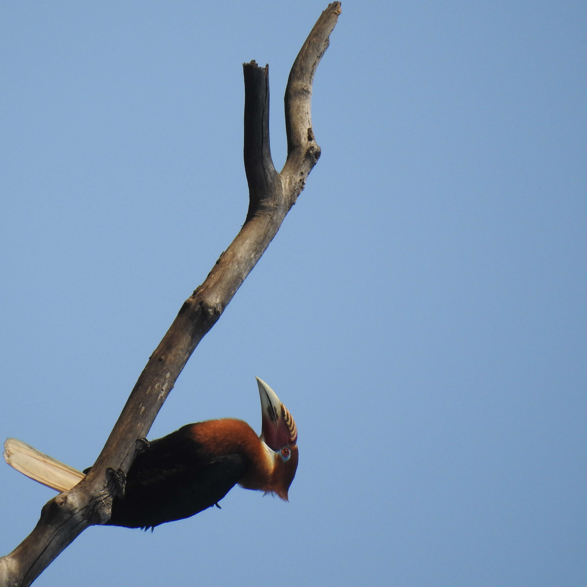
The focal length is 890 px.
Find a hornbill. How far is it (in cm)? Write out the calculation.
Pixel: (187, 466)
Endpoints: (9, 464), (298, 449)
Apparent size = √((298 - 9)² + (464 - 449)²) = 289 px
Physical size ≈ 62.0 cm
Distance = focal length × physical size / apparent size = 890 × 62.0 / 289 = 190.9 cm
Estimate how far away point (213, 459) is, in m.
1.882
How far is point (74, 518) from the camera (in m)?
1.599
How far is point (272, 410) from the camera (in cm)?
203.2
